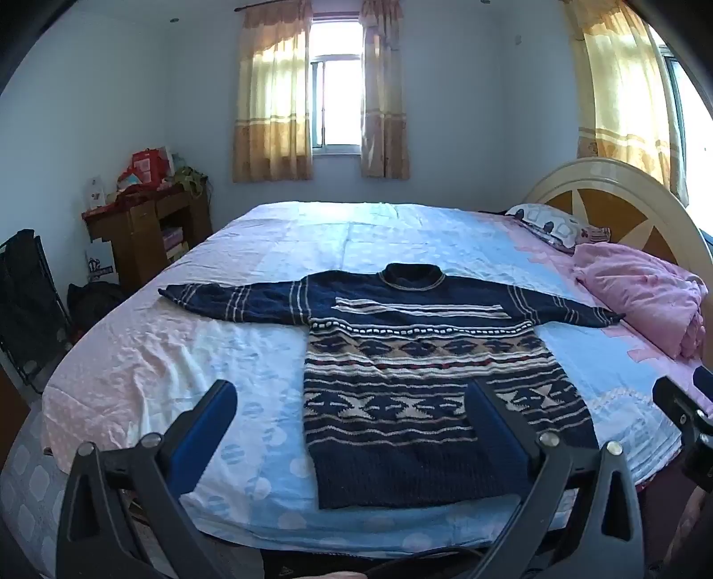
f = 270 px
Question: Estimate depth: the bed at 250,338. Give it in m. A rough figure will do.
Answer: Around 0.44m.

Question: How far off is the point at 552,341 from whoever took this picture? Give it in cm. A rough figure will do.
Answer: Approximately 43cm.

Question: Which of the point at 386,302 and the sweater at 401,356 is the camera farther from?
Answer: It would be the point at 386,302.

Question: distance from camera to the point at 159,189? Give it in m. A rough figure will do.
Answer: Roughly 1.49m from the viewpoint.

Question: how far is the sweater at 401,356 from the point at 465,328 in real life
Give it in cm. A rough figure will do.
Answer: It comes to 15cm.

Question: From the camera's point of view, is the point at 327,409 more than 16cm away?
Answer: Yep

